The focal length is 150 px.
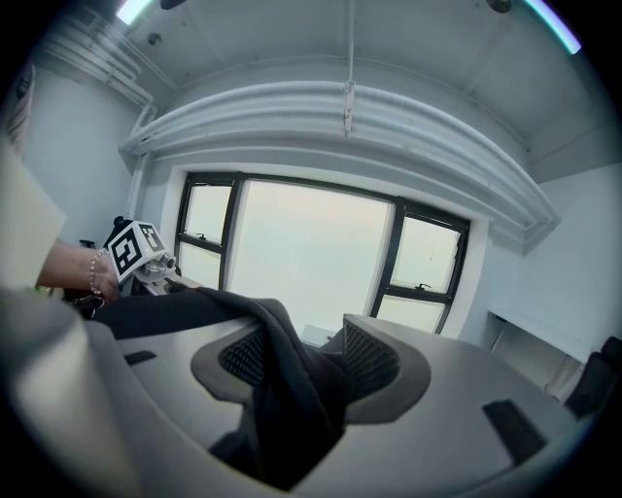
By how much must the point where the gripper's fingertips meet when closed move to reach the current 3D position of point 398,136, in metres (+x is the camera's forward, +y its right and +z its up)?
(0.624, 0.571, 0.751)

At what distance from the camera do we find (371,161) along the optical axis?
3.368 feet

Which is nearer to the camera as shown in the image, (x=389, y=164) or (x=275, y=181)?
(x=389, y=164)

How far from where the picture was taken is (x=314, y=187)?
140.3cm

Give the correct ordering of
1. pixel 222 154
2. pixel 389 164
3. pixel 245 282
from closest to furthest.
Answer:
pixel 389 164
pixel 222 154
pixel 245 282

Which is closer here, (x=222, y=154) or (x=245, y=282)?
(x=222, y=154)

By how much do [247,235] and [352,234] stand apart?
110.0 centimetres

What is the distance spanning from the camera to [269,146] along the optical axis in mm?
1118

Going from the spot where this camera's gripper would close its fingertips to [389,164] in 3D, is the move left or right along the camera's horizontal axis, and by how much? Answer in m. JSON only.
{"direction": "right", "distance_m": 0.632}

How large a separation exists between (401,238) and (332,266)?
728 millimetres

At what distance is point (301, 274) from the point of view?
1.455 metres

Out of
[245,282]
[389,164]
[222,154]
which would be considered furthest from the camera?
[245,282]

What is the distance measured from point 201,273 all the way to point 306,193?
1648 mm

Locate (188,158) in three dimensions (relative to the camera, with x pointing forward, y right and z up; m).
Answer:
(1.258, -1.424, 1.016)

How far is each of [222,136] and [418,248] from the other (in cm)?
223.0

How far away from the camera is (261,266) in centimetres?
150.8

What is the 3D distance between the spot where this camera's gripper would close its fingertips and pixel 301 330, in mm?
1629

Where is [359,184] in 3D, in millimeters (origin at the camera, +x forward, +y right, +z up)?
(1219, 430, 546)

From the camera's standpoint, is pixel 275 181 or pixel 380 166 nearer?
pixel 380 166

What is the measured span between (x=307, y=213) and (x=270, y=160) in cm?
59.1

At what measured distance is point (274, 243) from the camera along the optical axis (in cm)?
148.1

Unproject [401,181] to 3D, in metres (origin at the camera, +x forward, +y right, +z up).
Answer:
(1.005, 0.723, 0.510)

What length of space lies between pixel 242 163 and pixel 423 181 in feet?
5.216

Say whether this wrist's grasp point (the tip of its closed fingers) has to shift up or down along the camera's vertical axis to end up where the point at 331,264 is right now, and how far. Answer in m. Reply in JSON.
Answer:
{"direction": "down", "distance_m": 0.127}

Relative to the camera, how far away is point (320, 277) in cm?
143.5

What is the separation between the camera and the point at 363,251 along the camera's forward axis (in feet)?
4.522

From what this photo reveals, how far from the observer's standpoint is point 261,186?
1.486 metres
